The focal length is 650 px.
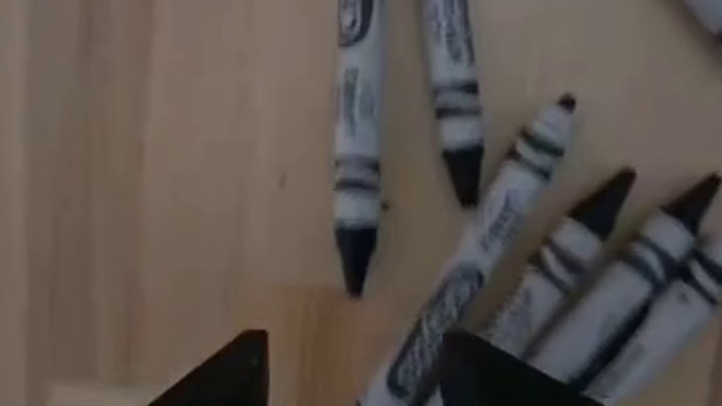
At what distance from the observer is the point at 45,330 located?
12.9cm

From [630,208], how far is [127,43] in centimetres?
10.0

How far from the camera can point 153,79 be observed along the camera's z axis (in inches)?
4.95

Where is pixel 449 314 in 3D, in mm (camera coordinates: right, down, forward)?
(16, 21, 121)

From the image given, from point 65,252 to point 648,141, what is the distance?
0.377 feet

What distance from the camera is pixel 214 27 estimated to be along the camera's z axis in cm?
12.5

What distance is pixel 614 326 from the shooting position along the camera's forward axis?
4.72 inches

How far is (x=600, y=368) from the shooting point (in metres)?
0.122

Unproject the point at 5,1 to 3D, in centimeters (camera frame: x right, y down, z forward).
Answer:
(-7.1, -4.0, 12.5)

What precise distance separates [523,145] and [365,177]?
0.094 ft

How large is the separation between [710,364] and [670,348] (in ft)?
0.037

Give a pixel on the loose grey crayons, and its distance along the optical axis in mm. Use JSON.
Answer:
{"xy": [529, 300], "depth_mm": 120}

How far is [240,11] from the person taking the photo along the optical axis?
125 millimetres

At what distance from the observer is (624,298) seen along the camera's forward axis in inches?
4.70

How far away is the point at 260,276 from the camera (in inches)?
5.03
